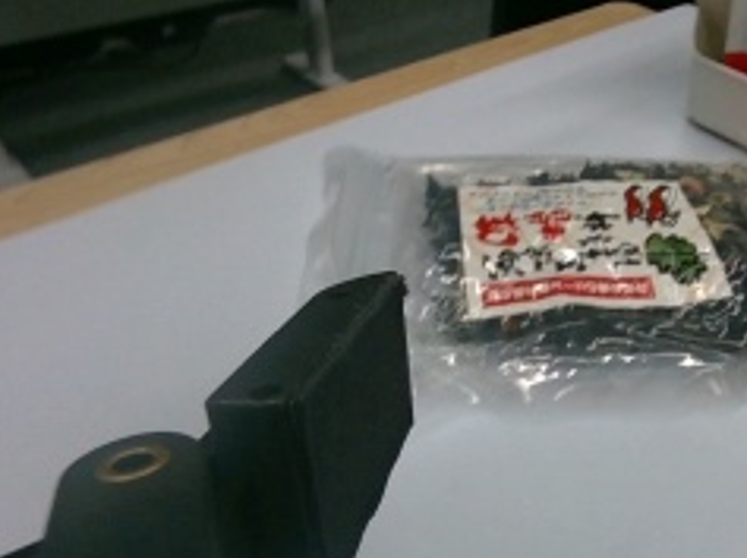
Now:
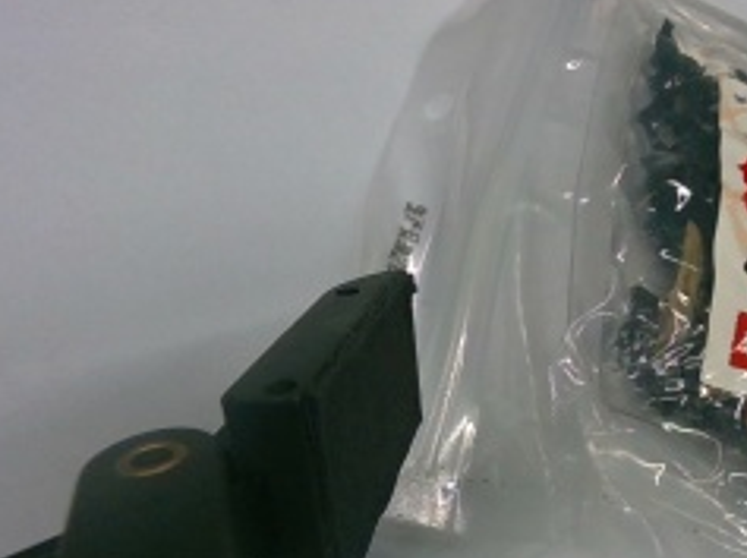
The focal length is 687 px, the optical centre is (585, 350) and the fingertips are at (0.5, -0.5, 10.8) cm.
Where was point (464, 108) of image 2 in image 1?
[331, 255]
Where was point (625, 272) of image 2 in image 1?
[427, 292]
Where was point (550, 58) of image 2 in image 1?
[365, 216]
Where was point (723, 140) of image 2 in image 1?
[462, 216]
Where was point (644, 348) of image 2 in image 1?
[441, 318]
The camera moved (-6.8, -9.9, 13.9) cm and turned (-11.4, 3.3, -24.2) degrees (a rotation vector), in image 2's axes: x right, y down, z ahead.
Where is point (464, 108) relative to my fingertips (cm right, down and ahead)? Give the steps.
Match in image 1: (331, 255)
Lens distortion: small
With the camera's turn undone = (331, 255) rotated by (11.4, -3.3, 24.2) degrees = (365, -6)
Shift in y = -6 - 108 = -114 px
Pixels from centre = -6 - 350 = -356 px
Depth = (focal length * move down - pixels from centre * move ahead) / shift = (687 * (-9.9) - (-356) * 13.9) / (-114) = (-6801.3 - (-4948.4)) / (-114) = -1852.9 / (-114) = 16.3 cm
Right of the camera = (x - centre x) * depth / focal length = (464 - 585) * 16.3 / 687 = -2.9 cm
Down from the camera = (y - centre y) * depth / focal length = (108 - 350) * 16.3 / 687 = -5.7 cm
From the fingertips = (right, down, depth) - fingertips = (-2.9, -5.7, 16.3) - (0.5, -0.5, 10.8) = (-3.4, -5.2, 5.5) cm
Between the fingers? no
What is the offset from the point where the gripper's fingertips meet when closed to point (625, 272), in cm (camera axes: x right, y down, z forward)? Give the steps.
Match in image 1: (427, 292)
Lens distortion: small
With the camera's turn undone = (427, 292) rotated by (11.4, -3.3, 24.2) degrees = (447, 79)
Shift in y = 79 - 272 = -193 px
Pixels from centre = 79 - 350 = -271 px
Depth = (focal length * move down - pixels from centre * move ahead) / shift = (687 * (-9.9) - (-271) * 13.9) / (-193) = (-6801.3 - (-3766.9)) / (-193) = -3034.4 / (-193) = 15.7 cm
Right of the camera = (x - centre x) * depth / focal length = (625 - 585) * 15.7 / 687 = 0.9 cm
Down from the camera = (y - centre y) * depth / focal length = (272 - 350) * 15.7 / 687 = -1.8 cm
From the fingertips = (right, down, depth) - fingertips = (0.9, -1.8, 15.7) - (0.5, -0.5, 10.8) = (0.4, -1.3, 4.9) cm
Between the fingers? no
